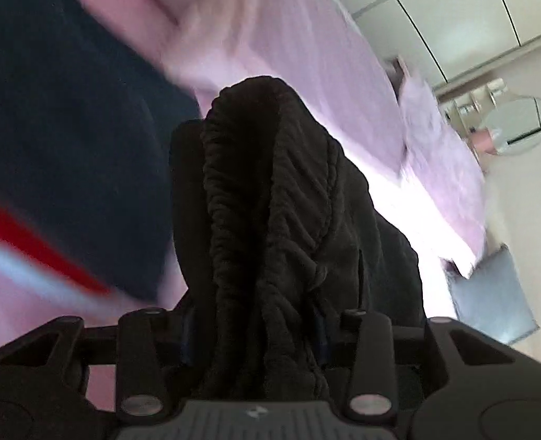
What is the depth value of the spot at (414,54)? No need to be exact. Spell it out.
Answer:
Two hundred twenty-two centimetres
farther from camera: the spot at (479,258) than the spot at (441,72)? Answer yes or no.
Answer:
No
Camera distance of the spot at (382,163)? No need to be exact. Spell it out.
Answer:
Eighty-six centimetres
